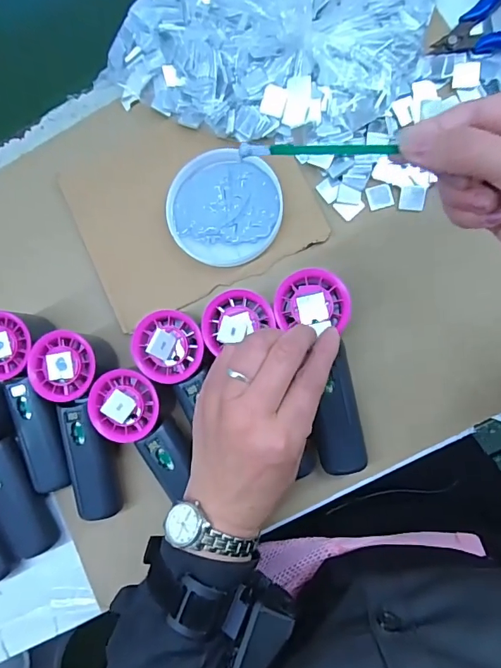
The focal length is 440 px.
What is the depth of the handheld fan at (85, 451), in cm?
37.5
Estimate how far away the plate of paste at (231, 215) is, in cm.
39.2
